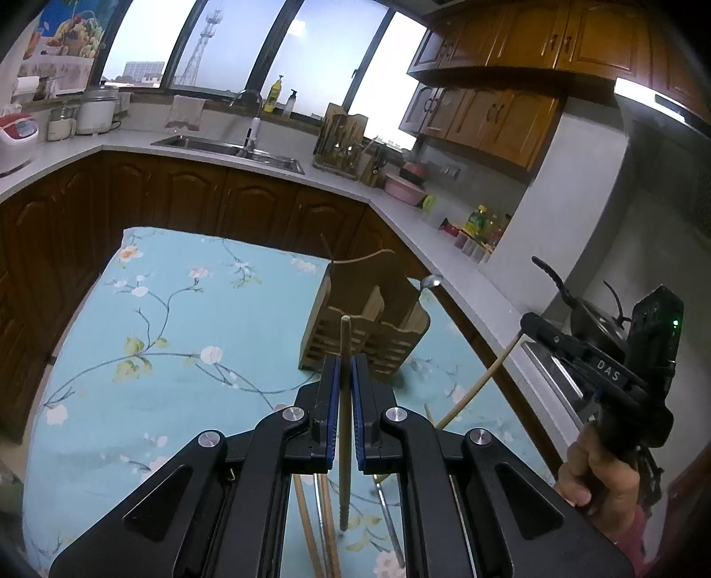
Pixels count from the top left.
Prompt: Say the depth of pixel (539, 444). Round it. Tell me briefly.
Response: Approximately 39 cm.

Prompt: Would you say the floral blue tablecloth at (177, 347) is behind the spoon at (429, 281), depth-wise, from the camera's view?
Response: no

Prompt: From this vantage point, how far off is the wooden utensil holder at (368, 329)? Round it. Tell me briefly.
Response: Close to 34 cm.

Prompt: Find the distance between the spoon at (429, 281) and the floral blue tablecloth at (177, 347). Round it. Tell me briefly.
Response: About 36 cm.

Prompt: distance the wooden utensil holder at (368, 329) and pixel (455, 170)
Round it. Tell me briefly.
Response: About 161 cm.

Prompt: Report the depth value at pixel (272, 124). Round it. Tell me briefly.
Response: About 144 cm from the camera.

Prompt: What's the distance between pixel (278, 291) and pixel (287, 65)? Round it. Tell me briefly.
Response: Straight line: 176 cm.

